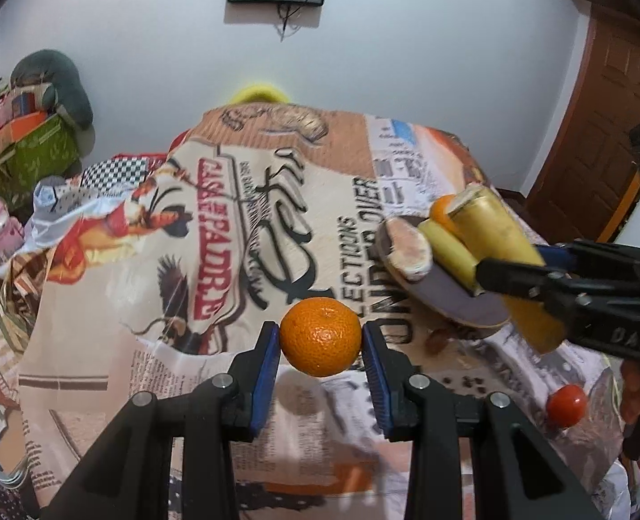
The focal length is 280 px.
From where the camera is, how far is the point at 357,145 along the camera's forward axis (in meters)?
0.515

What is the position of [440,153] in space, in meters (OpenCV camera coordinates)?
(0.260, -0.231, 0.524)

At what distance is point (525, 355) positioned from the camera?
0.237 metres

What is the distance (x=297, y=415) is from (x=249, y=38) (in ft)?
4.325

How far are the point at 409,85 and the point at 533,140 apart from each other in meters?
1.237

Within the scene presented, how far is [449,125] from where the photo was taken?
137.0 centimetres

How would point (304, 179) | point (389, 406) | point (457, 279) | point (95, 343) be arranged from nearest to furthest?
point (389, 406) → point (95, 343) → point (457, 279) → point (304, 179)

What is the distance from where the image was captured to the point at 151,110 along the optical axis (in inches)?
38.96

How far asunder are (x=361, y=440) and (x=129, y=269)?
24.0 cm

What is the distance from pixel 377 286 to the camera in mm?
280

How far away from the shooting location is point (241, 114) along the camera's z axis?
0.453 meters

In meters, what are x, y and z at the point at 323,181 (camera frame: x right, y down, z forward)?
(0.006, -0.121, 0.414)

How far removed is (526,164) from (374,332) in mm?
2411

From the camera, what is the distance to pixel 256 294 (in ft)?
0.777

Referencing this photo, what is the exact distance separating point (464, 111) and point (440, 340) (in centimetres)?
162.1

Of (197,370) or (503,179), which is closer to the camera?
(197,370)

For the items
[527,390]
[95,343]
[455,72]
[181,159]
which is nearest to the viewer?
[95,343]

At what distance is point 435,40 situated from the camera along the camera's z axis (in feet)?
3.193

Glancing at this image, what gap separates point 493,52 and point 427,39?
1.586 ft

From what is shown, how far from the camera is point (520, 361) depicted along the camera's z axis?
0.229 m

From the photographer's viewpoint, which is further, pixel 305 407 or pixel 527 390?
pixel 527 390

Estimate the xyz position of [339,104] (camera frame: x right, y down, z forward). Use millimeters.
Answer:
(95, -767, 1206)

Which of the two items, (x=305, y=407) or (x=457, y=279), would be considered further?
(x=457, y=279)
